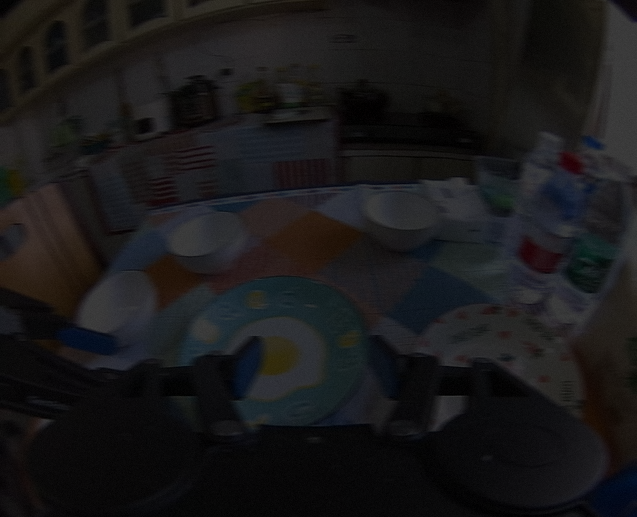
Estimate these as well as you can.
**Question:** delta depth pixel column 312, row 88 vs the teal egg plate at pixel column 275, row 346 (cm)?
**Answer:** 102.5

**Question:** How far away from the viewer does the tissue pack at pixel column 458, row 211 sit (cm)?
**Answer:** 42.4

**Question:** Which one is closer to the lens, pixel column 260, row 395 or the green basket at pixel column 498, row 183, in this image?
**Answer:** pixel column 260, row 395

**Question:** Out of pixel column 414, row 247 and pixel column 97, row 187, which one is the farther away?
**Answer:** pixel column 97, row 187

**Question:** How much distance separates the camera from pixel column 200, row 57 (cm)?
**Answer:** 121.8

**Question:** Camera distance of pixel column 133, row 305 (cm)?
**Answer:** 35.3

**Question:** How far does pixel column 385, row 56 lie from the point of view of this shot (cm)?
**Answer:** 124.0

